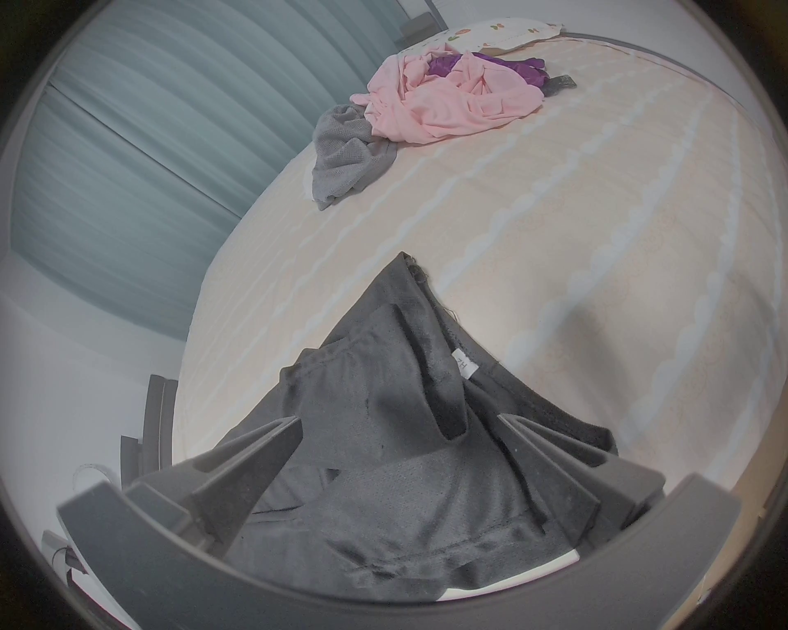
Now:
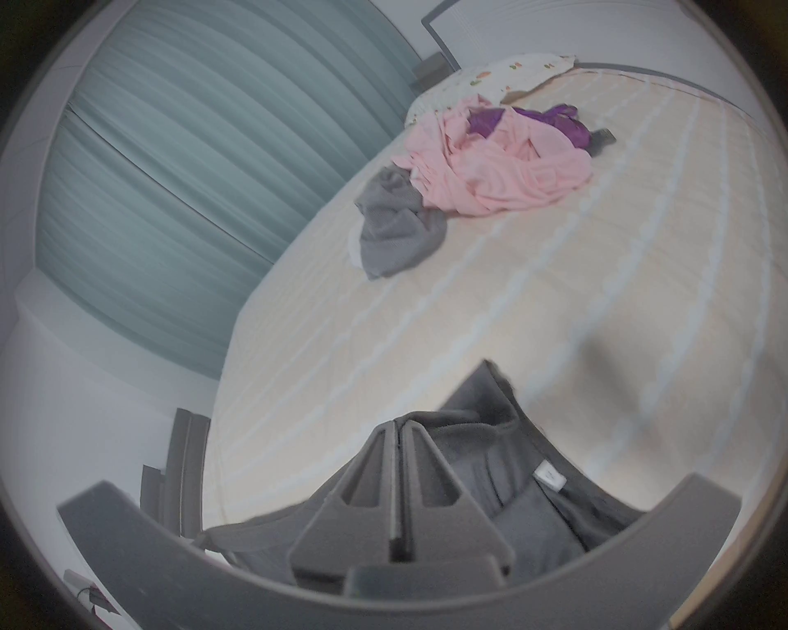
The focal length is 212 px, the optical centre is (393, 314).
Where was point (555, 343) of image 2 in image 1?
[475, 235]
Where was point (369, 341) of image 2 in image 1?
[311, 259]
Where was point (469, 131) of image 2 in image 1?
[428, 72]
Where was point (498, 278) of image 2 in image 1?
[430, 189]
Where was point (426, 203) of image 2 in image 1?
[374, 132]
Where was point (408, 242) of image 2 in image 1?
[354, 167]
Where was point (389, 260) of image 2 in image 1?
[336, 184]
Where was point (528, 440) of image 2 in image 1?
[439, 327]
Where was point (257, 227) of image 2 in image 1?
[228, 180]
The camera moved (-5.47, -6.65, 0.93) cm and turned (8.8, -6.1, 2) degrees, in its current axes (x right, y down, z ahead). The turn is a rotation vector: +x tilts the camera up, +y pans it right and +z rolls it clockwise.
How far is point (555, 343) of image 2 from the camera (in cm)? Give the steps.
Match in image 1: (475, 235)
Lens distortion: too large to triangulate
Depth by eye ≈ 15.2 cm
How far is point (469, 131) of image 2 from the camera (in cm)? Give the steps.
Match in image 1: (428, 72)
Lens distortion: too large to triangulate
Depth by eye ≈ 27.4 cm
